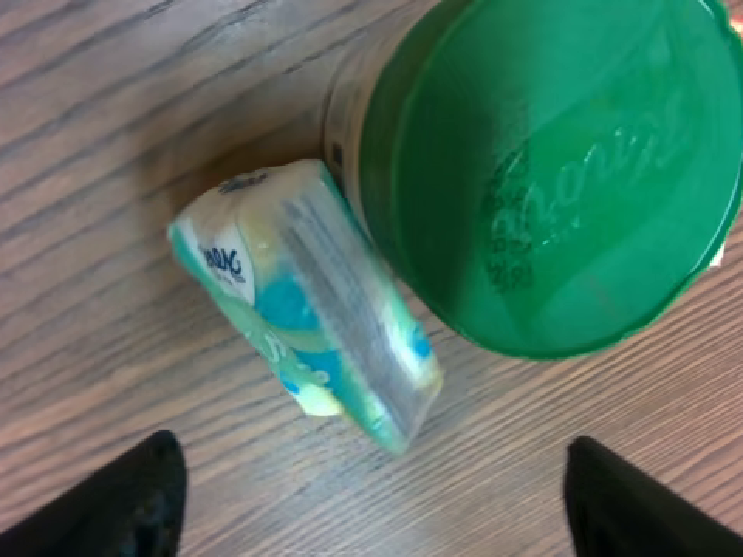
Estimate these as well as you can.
[request] If this photo were mirrored by mistake, on which side of the pale green packet @ <270, 242> would the green-lidded jar @ <540, 121> appear, left or right?
A. right
B. left
[reply] B
[request] Packing a shelf left to right in the order shown in the photo, does the green-lidded jar @ <540, 121> go in before or after the pale green packet @ <270, 242>?
A. after
B. before
[reply] A
[request] Which of the pale green packet @ <270, 242> or the green-lidded jar @ <540, 121> sits with a smaller gap to the image's lower border?
A. the green-lidded jar
B. the pale green packet
[reply] B
